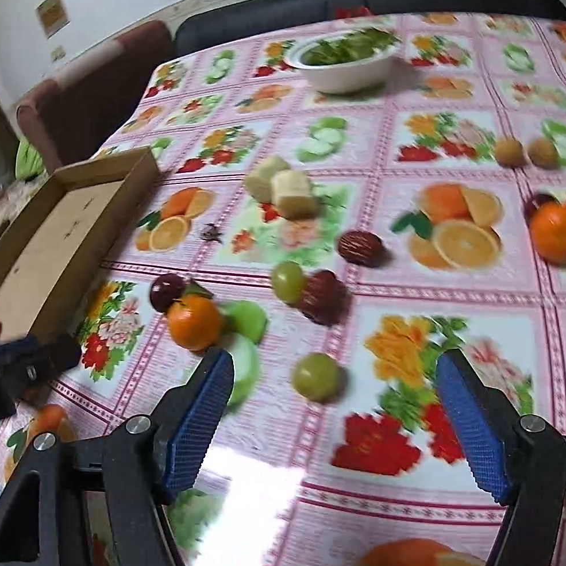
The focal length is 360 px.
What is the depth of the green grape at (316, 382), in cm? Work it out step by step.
True size: about 2.4 cm
Endpoints: (306, 399), (332, 357)
Size in pixels = sqrt((332 - 306)^2 + (399 - 357)^2) = 49 px
Distance = focal length * true size / size in pixels = 360 * 2.4 / 49 = 17.6 cm
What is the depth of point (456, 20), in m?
0.470
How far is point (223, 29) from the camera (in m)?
1.340
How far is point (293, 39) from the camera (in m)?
0.517
